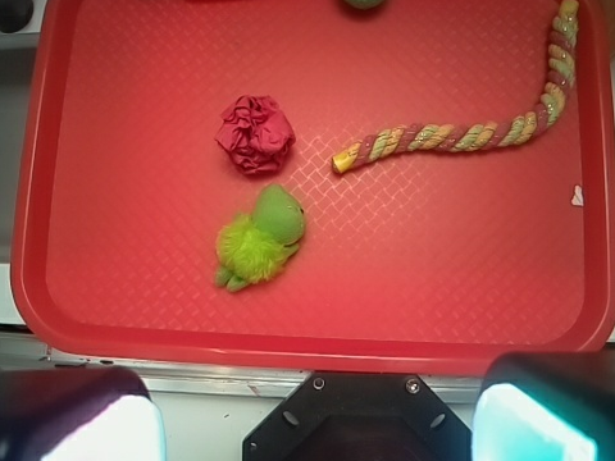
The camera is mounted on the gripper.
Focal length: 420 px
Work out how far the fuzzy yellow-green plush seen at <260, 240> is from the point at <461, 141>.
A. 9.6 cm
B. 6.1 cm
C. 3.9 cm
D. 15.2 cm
D
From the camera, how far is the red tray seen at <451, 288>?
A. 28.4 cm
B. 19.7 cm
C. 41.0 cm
A
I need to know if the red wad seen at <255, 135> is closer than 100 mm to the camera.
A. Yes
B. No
B
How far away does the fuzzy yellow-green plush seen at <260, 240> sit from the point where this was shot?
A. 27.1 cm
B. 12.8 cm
A
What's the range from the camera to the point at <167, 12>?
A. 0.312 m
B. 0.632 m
A
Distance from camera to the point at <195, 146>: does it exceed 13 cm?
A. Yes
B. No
A
